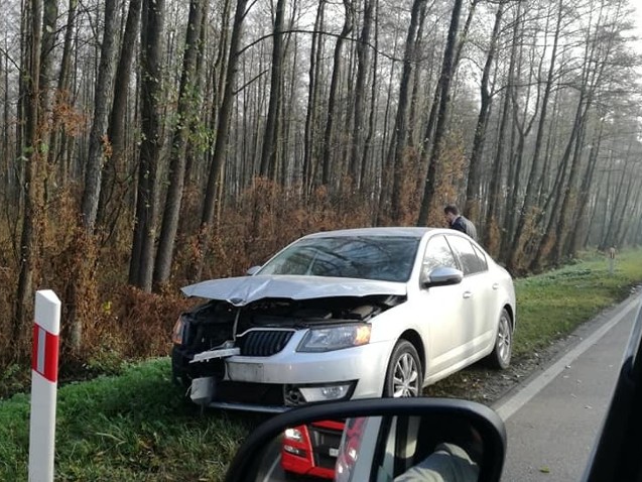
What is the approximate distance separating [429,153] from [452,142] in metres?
4.83

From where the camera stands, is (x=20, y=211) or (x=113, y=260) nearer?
(x=20, y=211)

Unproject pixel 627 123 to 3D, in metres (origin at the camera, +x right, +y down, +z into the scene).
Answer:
(14.42, -5.54, 29.00)

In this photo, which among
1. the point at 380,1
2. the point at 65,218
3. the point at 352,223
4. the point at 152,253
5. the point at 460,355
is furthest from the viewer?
the point at 380,1

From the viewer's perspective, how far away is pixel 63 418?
489 cm

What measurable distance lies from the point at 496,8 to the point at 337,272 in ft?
65.2

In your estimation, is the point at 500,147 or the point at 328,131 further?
the point at 500,147

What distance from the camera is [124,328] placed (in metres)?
8.98

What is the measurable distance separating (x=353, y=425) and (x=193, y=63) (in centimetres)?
964

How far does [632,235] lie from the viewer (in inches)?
2681

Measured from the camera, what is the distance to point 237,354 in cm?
465

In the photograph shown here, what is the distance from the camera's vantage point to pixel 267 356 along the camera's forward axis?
4.56 metres

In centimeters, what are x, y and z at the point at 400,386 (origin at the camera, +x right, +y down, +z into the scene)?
(67, 123, 505)

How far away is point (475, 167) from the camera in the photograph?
80.5 ft

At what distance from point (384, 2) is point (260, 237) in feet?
43.1

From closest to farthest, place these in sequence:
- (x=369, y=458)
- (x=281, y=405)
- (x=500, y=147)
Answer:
(x=369, y=458)
(x=281, y=405)
(x=500, y=147)

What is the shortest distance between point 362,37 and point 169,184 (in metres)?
11.7

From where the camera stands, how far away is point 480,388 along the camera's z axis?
652 centimetres

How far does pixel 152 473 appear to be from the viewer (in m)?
4.07

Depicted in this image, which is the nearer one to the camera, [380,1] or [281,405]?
[281,405]

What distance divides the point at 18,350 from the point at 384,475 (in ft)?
25.7

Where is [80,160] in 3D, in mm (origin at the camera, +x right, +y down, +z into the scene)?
(-8269, -2751, 19929)

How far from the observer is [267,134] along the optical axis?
17.7 metres
